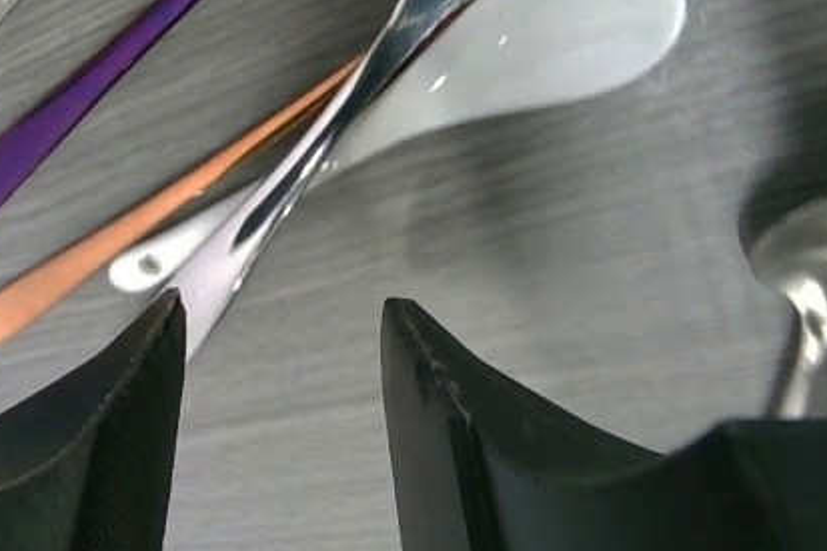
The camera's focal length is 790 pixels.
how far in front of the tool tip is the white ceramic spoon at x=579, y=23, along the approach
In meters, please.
0.013 meters in the pointing direction.
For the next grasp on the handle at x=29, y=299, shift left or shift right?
Left, I think.
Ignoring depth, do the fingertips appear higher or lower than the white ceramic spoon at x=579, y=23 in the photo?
The fingertips are lower in the photo.
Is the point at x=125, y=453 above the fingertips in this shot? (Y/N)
N.
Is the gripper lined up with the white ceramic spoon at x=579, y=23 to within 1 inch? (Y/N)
N
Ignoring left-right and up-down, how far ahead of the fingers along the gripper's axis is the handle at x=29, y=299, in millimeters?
About 23 millimeters, forward only.
